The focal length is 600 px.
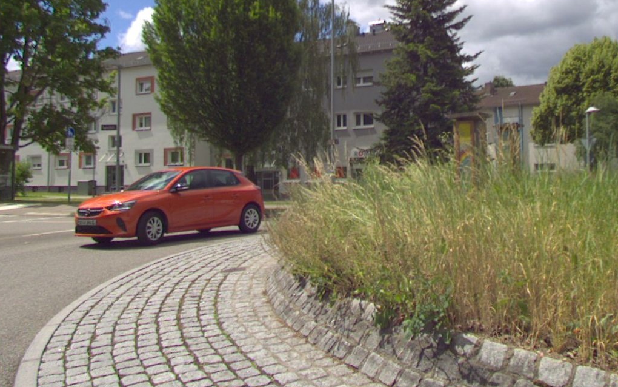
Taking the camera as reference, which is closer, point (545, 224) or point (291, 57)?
point (545, 224)

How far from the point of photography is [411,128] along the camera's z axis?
31.2 metres

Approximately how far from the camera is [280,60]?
2049 centimetres

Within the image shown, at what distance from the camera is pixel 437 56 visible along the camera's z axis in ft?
103

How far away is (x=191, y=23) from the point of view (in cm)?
1926

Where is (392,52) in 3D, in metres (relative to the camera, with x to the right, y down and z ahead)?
(5.48, -8.90, 38.58)

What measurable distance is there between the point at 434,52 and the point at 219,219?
2353cm

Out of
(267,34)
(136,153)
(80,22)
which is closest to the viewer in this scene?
(267,34)

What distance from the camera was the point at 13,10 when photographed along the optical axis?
91.7 feet

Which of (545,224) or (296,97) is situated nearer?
(545,224)

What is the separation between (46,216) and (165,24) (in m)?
8.15

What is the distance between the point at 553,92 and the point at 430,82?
84.6 feet

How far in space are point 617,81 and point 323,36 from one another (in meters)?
30.0

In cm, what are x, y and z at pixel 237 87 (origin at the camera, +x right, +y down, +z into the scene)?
(-244, -354, 2050)

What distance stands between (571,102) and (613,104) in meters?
5.52

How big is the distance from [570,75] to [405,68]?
25.3 metres

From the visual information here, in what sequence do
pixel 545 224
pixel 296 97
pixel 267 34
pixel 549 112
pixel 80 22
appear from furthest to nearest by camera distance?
pixel 549 112
pixel 80 22
pixel 296 97
pixel 267 34
pixel 545 224

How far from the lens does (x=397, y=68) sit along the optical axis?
1284 inches

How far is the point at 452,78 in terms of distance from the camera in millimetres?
31412

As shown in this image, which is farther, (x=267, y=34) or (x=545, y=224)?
(x=267, y=34)

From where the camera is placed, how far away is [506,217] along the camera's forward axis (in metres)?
3.82

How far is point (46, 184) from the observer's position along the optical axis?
175 ft

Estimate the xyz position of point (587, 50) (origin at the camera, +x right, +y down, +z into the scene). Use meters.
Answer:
(24.28, -12.09, 50.98)
